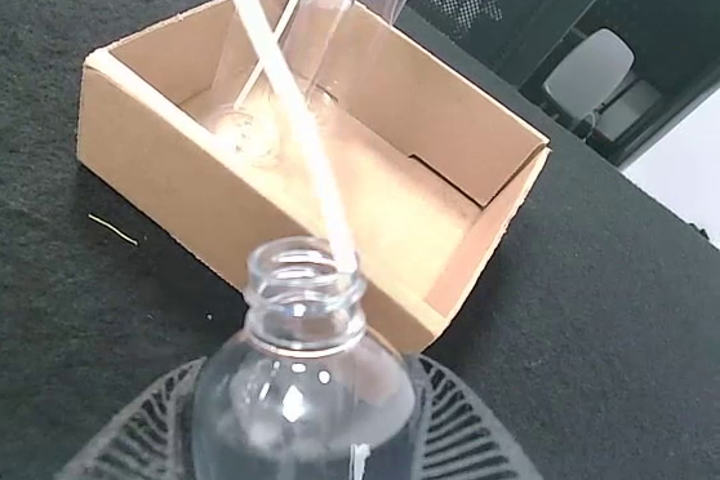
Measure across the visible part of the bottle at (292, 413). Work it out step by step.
Real size ~ 4.0 cm
Edges: (194, 413), (414, 413)
Size in pixels = 414 - 194 = 220 px
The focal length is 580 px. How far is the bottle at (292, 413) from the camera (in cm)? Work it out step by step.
Distance = focal length * real size / size in pixels = 580 * 4.0 / 220 = 10.5 cm
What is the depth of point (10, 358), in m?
0.183
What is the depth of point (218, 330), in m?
0.215
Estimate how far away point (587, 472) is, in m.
0.243
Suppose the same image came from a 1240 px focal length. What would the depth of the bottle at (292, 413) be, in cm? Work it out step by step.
Distance = focal length * real size / size in pixels = 1240 * 4.0 / 220 = 22.5 cm
